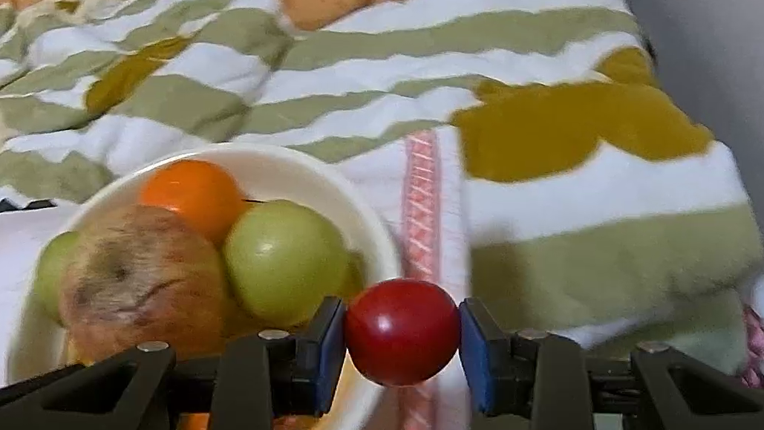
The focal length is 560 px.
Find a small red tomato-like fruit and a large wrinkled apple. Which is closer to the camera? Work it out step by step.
Small red tomato-like fruit: pixel (405, 324), depth ≈ 12.8 cm
Large wrinkled apple: pixel (140, 277), depth ≈ 18.6 cm
Depths: 12.8 < 18.6
Closer to the camera: small red tomato-like fruit
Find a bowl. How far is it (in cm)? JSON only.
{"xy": [264, 173], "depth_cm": 28.7}
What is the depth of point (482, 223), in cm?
41.9
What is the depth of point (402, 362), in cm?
12.7
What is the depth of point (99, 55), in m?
0.775
